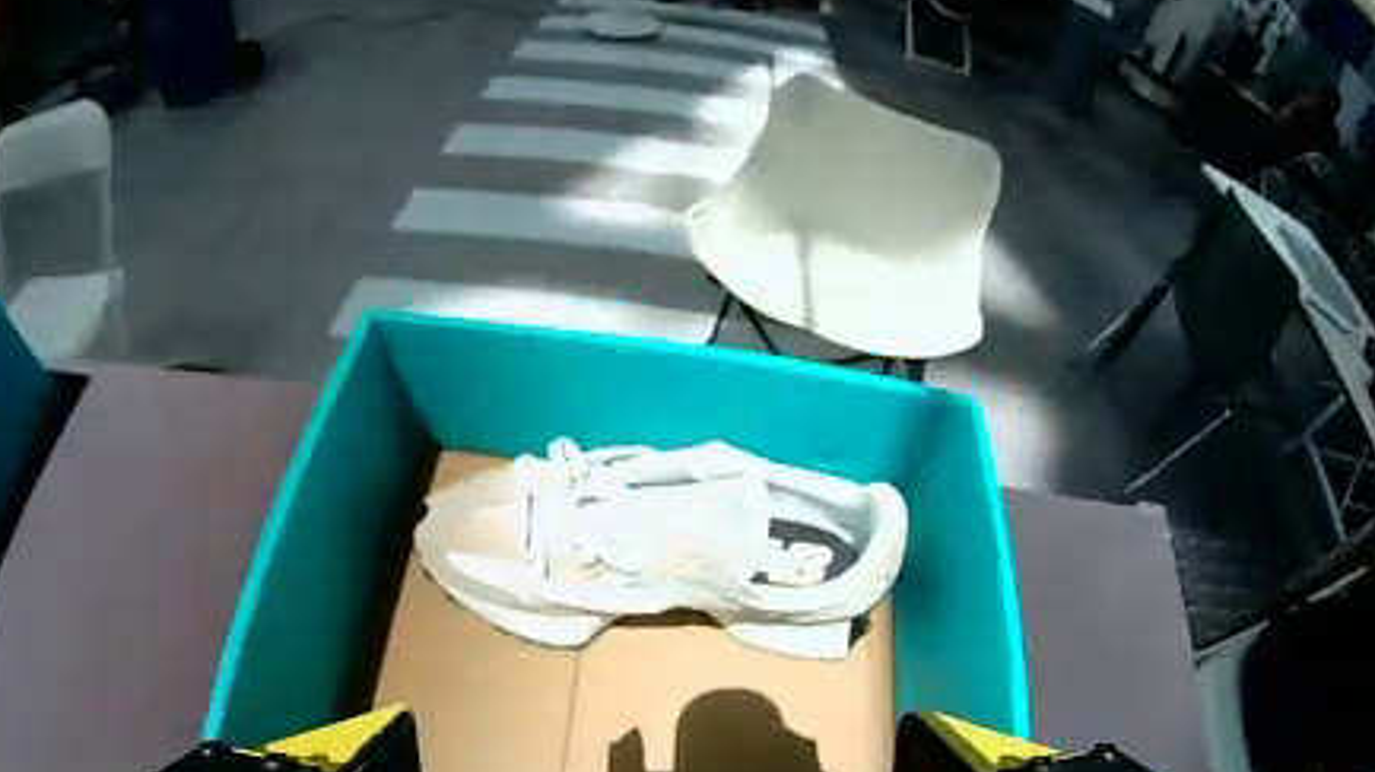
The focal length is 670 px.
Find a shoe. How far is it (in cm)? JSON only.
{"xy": [557, 544], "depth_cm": 35.4}
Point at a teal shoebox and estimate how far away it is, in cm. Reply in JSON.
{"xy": [420, 386], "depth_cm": 40.8}
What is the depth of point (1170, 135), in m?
3.378
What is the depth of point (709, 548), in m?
0.348
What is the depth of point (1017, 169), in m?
2.420
